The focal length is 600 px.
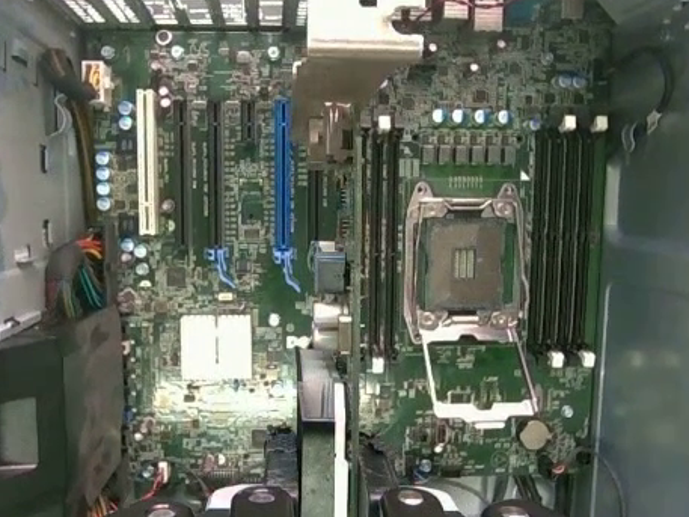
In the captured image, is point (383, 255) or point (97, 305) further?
point (383, 255)

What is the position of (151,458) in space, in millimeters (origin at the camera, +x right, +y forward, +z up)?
(-125, 373, -130)

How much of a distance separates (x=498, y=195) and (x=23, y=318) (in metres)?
0.283

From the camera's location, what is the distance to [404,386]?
39.1 cm

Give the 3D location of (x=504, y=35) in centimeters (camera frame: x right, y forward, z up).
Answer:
(9.9, 37.8, 13.9)

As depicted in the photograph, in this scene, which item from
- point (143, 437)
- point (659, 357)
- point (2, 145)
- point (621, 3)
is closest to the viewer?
point (2, 145)

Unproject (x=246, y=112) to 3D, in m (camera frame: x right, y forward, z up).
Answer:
(-0.060, 0.360, 0.089)

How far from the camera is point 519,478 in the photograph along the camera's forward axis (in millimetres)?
419

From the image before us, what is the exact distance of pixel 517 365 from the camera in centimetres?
39.9

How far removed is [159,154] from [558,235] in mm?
258

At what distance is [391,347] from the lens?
38.1cm

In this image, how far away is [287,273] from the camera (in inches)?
14.49

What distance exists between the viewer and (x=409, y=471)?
39.4 centimetres

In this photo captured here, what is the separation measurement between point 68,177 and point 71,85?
5.9cm

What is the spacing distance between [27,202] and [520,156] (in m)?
0.289

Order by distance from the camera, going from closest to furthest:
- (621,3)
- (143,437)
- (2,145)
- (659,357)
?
(2,145)
(621,3)
(659,357)
(143,437)

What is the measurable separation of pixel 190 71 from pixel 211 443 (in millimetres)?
236

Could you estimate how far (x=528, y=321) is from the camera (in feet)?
1.294

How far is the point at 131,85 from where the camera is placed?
352 mm

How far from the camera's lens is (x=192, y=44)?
13.99 inches

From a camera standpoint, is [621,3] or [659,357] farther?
[659,357]

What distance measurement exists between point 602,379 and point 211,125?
29.9 centimetres

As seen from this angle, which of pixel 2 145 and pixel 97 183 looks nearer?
pixel 2 145
